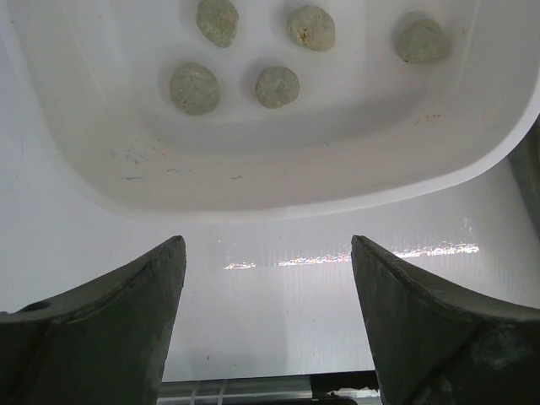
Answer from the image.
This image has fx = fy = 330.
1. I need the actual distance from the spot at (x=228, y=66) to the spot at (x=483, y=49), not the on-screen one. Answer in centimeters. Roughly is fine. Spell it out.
seventeen centimetres
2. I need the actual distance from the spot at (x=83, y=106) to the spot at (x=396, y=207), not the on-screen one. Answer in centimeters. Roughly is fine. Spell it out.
twenty-four centimetres
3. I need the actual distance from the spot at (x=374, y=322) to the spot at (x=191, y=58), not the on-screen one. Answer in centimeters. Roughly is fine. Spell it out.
twenty-one centimetres
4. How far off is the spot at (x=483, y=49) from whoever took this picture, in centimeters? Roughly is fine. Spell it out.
twenty centimetres
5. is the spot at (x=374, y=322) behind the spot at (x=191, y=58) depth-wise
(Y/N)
N
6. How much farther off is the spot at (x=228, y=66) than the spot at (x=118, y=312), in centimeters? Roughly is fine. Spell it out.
fifteen centimetres
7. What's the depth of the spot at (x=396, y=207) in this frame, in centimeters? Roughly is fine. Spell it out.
twenty-six centimetres
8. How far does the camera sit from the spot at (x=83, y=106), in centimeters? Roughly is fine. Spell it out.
twenty-one centimetres
